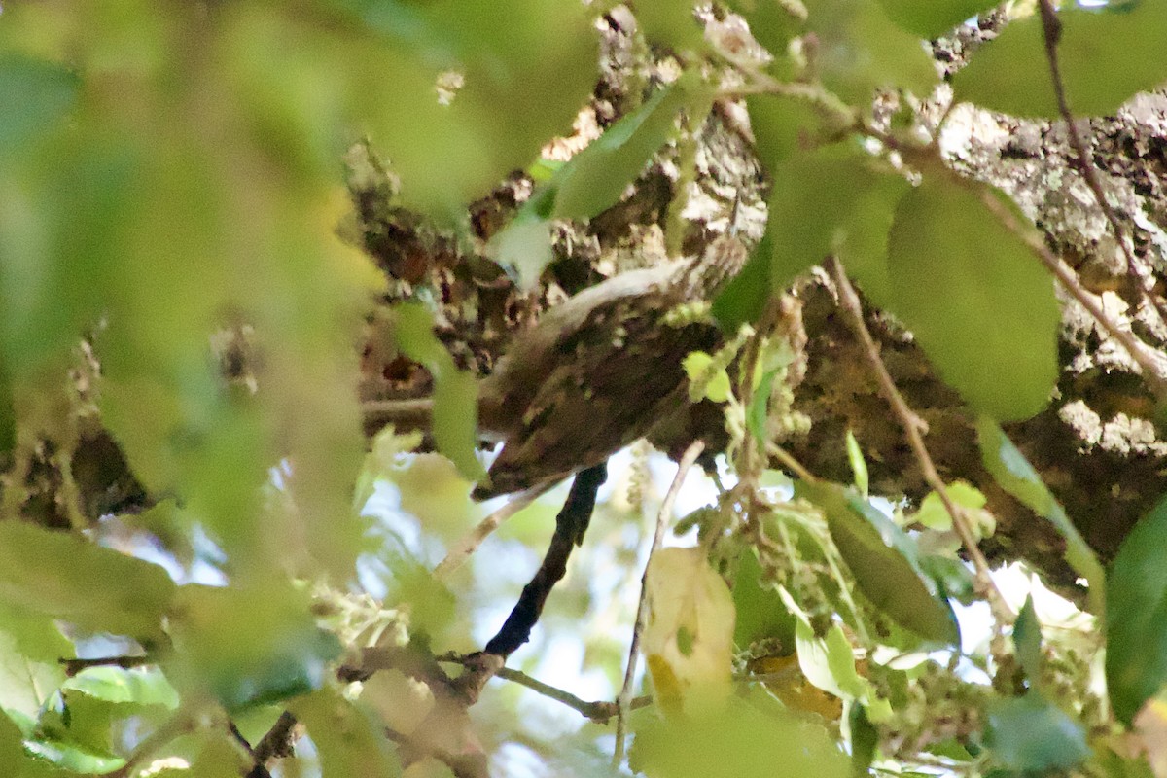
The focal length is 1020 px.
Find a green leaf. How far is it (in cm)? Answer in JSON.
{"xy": [974, 300], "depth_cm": 23.5}
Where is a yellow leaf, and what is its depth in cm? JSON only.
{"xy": [688, 631], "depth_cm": 27.4}
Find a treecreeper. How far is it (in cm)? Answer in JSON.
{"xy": [591, 372], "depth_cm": 32.0}
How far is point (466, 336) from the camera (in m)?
0.385
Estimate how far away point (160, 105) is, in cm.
14.6
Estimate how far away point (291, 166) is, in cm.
15.3
